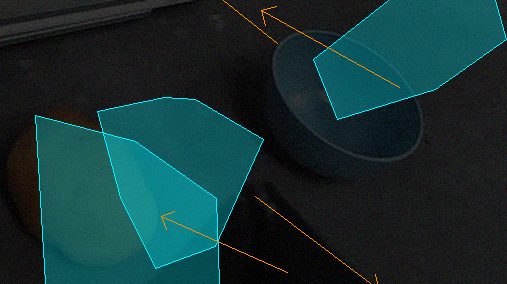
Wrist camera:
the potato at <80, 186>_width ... 2.7 inches
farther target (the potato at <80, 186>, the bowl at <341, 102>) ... the bowl
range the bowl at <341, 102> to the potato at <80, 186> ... 9.8 inches
